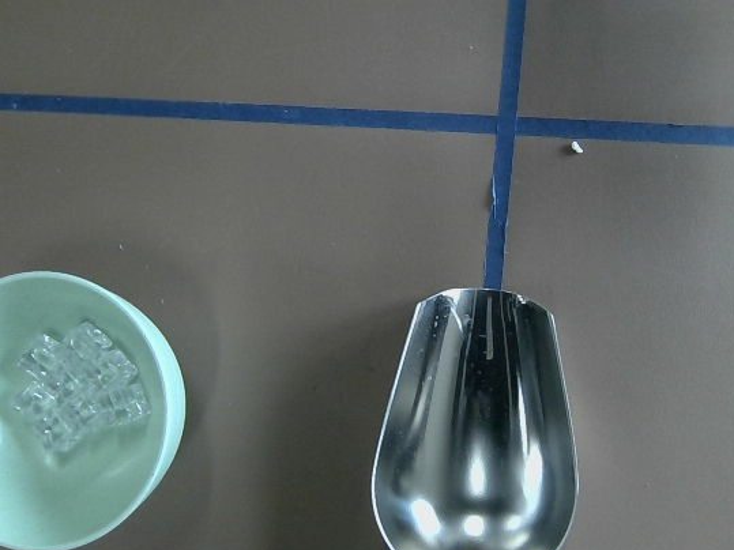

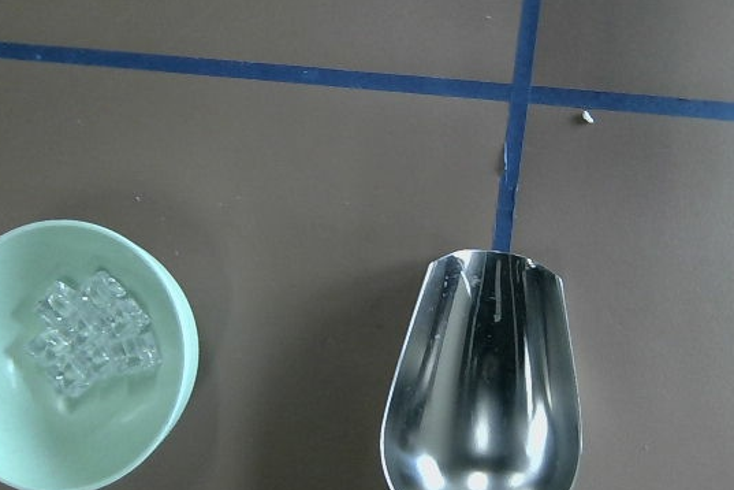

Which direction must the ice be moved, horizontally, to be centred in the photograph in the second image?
Right
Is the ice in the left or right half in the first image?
Left
